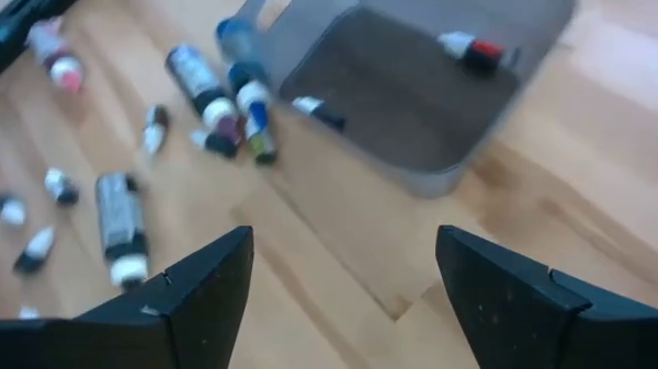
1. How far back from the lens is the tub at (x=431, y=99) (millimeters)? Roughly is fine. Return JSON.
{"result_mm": 284}
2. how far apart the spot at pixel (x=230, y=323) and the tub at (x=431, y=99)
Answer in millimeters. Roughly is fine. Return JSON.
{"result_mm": 247}
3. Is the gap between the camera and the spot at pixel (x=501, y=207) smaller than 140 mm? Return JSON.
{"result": false}
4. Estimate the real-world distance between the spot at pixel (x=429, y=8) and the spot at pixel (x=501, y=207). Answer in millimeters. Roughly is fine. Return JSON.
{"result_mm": 182}
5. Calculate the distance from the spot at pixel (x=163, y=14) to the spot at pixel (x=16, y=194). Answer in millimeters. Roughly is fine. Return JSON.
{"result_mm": 265}
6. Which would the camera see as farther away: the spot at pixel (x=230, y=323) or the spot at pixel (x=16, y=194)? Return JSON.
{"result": "spot at pixel (x=16, y=194)"}
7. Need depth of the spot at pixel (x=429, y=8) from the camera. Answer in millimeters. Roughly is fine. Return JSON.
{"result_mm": 310}
